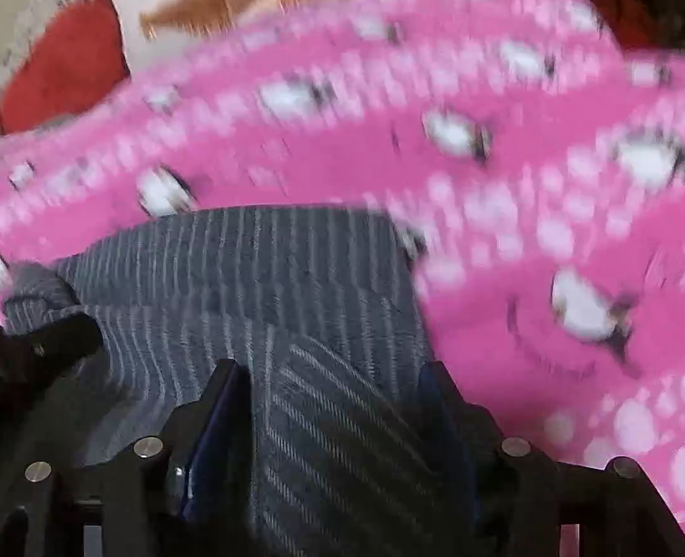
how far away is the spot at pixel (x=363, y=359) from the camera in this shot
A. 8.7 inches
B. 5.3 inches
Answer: B
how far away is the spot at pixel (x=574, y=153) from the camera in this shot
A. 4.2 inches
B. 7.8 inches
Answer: B
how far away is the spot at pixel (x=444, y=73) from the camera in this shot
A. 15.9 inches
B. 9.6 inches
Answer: B
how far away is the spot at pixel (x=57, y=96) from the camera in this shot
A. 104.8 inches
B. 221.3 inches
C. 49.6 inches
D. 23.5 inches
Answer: D
